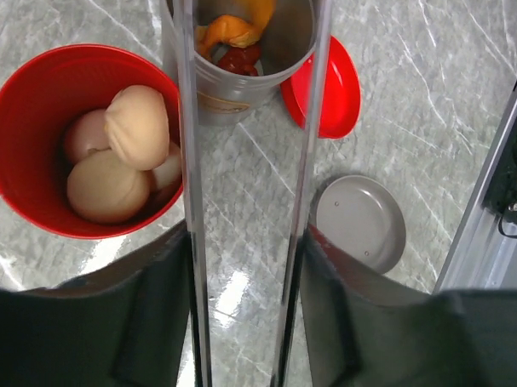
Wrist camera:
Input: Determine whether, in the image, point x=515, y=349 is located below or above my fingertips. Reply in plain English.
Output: Point x=515, y=349 appears below the fingertips in the image.
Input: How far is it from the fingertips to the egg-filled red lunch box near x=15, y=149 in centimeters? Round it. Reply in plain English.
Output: Distance from the fingertips to the egg-filled red lunch box near x=15, y=149: 15 centimeters.
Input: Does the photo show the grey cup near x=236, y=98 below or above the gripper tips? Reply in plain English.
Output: In the photo, the grey cup near x=236, y=98 is above the gripper tips.
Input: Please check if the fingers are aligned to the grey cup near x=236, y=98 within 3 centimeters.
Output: Yes.
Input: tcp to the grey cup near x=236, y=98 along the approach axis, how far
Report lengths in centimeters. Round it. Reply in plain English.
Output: For the fingertips to be even with the grey cup near x=236, y=98, the arm must advance 11 centimeters.
